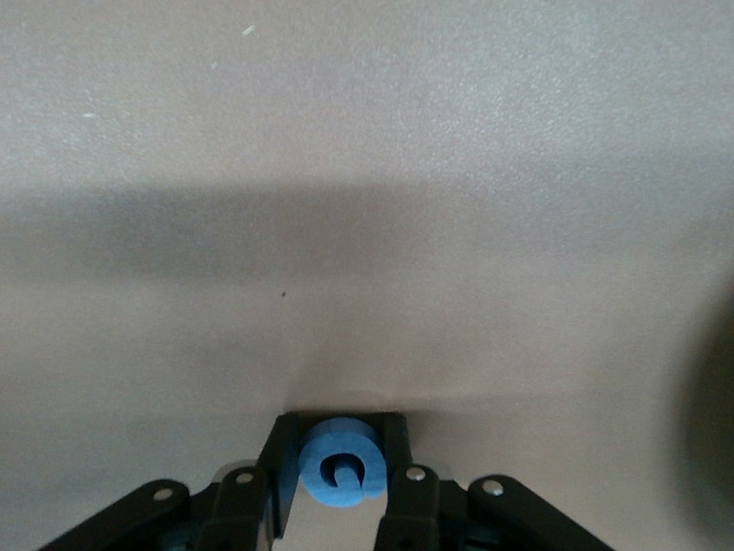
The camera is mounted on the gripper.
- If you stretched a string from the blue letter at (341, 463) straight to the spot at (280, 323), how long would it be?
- Roughly 5.1 centimeters.
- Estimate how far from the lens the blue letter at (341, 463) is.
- Roughly 14.7 centimeters.
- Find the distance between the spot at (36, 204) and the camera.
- Roughly 14.2 centimeters.
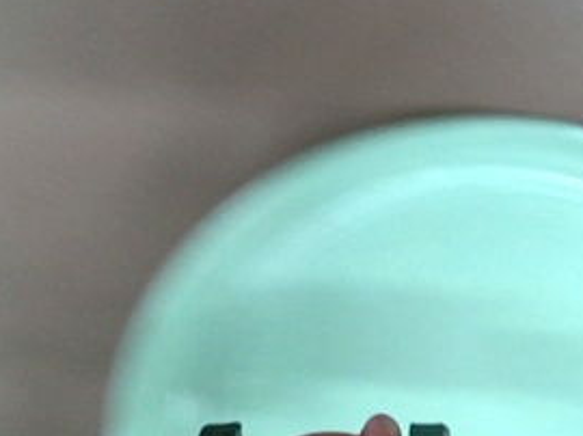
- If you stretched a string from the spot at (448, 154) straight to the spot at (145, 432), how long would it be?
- Roughly 11.1 centimeters.
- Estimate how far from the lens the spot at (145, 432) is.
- Roughly 23.4 centimeters.
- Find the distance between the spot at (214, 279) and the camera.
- Roughly 22.1 centimeters.
